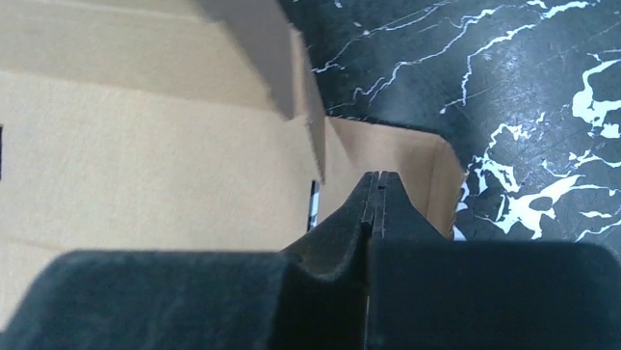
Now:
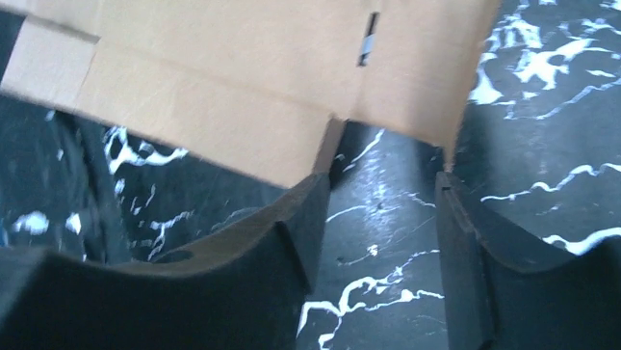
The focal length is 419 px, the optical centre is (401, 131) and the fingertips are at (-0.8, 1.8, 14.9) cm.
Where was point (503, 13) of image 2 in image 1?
[470, 156]
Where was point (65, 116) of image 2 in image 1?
out of view
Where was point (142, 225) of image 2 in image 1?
out of view
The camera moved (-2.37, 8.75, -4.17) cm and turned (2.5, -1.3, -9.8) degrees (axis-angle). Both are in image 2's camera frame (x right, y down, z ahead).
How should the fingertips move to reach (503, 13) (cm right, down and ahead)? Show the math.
Match in image 1: (470, 156)
Lens distortion: small
With the camera's turn undone = (470, 156) rotated by (-2.5, 1.3, 9.8) degrees = (473, 187)
Shift in y = 187 - 13 = 174 px
Pixels from centre = 187 - 131 = 56 px
Depth = (focal length * move down - pixels from centre * move ahead) / shift = (419 * 8.75 - 56 * (-4.17)) / 174 = (3666.25 - (-233.52)) / 174 = 3899.77 / 174 = 22.4 cm
Right of the camera = (x - centre x) * depth / focal length = (503 - 401) * 22.4 / 419 = 5.5 cm
Down from the camera = (y - centre y) * depth / focal length = (13 - 131) * 22.4 / 419 = -6.3 cm
From the fingertips = (right, down, depth) - fingertips = (5.5, -6.3, 22.4) - (-0.8, 1.8, 14.9) = (6.3, -8.1, 7.5) cm
Between the fingers? no
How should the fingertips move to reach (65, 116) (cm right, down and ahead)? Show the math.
Match in image 1: out of view, so can't triangulate
Depth ~ 28.0 cm
Right of the camera ~ -22.7 cm
Down from the camera ~ -1.0 cm
From the fingertips = (right, down, depth) - fingertips = (-22.7, -1.0, 28.0) - (-0.8, 1.8, 14.9) = (-21.9, -2.8, 13.1) cm
Between the fingers? no
